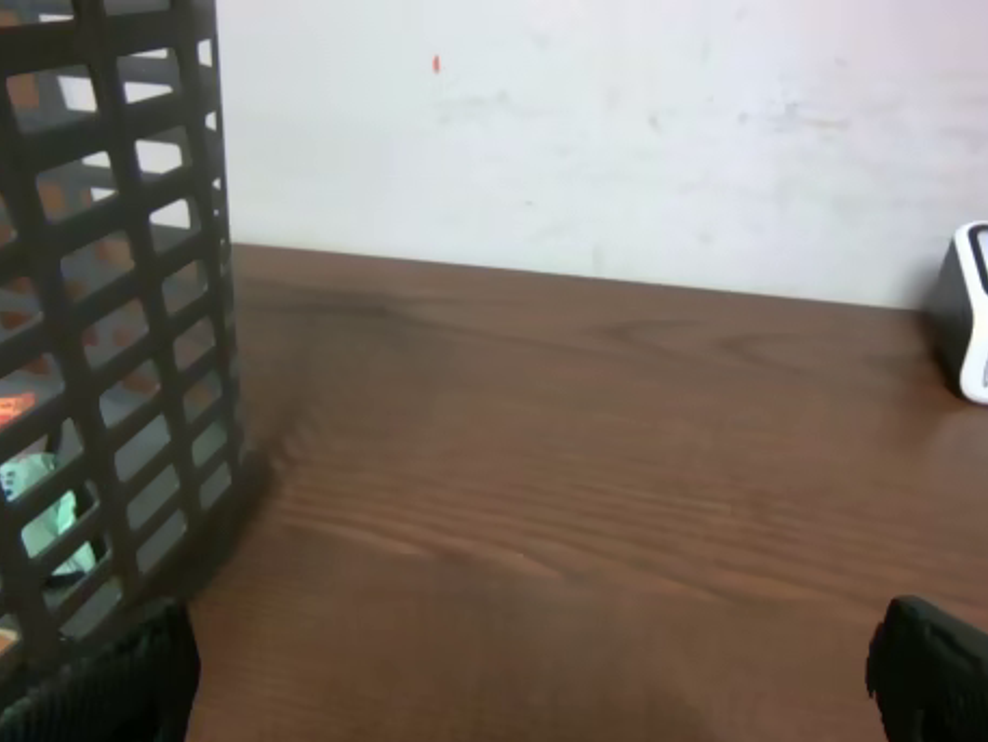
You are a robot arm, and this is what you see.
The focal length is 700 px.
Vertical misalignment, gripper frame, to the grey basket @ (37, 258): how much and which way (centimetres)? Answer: 2.4 up
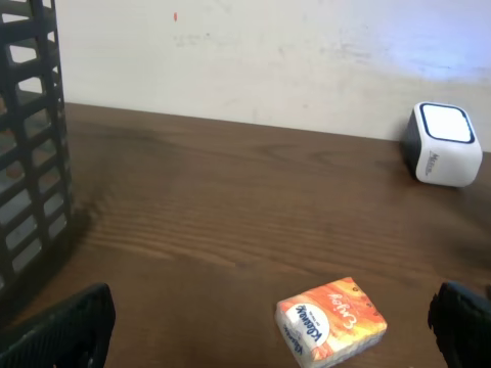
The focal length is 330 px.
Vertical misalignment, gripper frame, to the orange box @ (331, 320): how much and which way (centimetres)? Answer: 12.3 down
